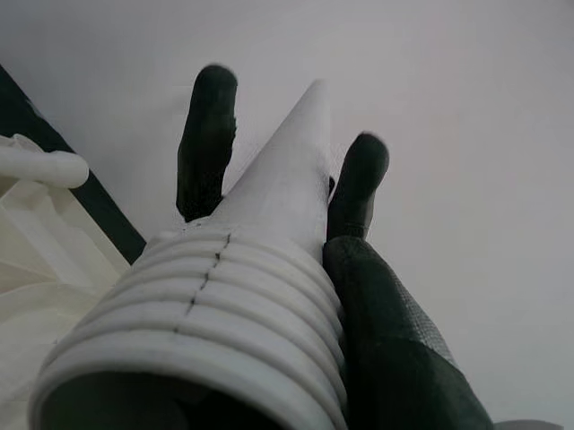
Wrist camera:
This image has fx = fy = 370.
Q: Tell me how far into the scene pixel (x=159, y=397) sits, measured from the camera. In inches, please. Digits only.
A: 2.9
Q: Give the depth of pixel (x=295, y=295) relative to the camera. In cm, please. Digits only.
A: 7.5
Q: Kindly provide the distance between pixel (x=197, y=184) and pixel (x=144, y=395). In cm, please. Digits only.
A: 7.8
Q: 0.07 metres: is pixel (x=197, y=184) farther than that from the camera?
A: yes
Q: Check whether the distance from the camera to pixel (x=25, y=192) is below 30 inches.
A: yes
